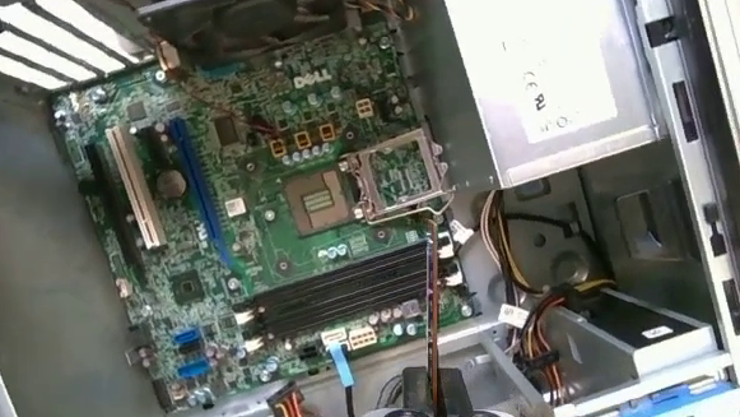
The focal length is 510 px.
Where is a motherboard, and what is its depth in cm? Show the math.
Location: (261, 193)
Edge pixels: (109, 258), (438, 154)
Apparent span = sqrt((438 - 109)^2 + (258 - 154)^2) = 345 px
True span ≈ 24.6 cm
Distance = focal length * true span / apparent span = 510 * 24.6 / 345 = 36.4 cm
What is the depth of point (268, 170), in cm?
36.0
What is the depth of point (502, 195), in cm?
35.8
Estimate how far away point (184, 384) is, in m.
0.369
